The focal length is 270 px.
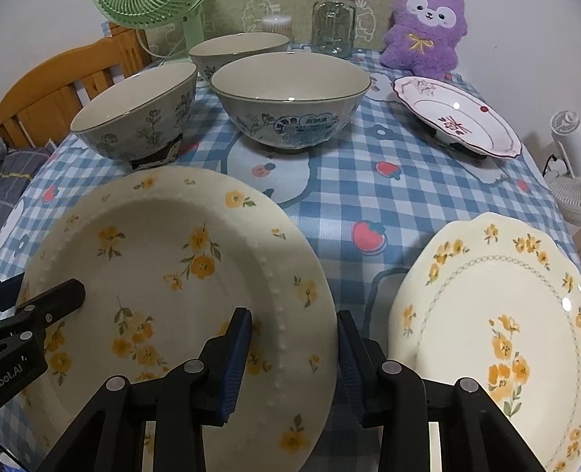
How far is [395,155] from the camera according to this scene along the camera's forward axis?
22.8 centimetres

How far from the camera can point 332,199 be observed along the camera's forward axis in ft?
0.635

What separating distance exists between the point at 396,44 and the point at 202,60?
332mm

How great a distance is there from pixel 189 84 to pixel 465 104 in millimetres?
354

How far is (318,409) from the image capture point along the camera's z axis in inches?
3.52

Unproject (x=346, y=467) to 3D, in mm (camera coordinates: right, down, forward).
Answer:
(29, 118, 95)

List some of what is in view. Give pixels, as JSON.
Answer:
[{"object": "bowls", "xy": [290, 96]}]

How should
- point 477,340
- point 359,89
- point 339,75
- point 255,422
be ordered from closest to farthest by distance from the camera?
1. point 255,422
2. point 477,340
3. point 359,89
4. point 339,75

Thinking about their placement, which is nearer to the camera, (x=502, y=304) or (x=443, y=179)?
(x=502, y=304)

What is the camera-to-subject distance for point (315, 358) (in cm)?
10.1

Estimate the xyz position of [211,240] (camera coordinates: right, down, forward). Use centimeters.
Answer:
(-4.4, 0.2, 14.3)

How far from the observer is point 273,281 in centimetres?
12.0

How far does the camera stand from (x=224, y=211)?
0.457 ft

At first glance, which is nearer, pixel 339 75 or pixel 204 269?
pixel 204 269

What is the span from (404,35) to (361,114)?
0.243 m

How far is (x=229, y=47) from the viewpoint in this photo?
0.290m

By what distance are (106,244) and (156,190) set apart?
0.051 meters

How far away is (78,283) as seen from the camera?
128 mm
